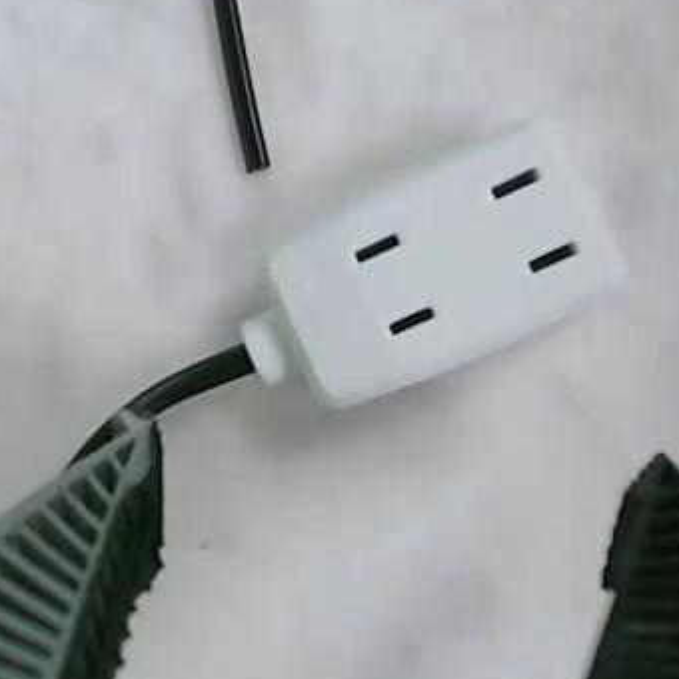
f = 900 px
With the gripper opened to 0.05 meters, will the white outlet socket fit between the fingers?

Yes

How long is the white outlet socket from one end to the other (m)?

0.055 meters

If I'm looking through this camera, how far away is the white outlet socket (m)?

0.131 meters

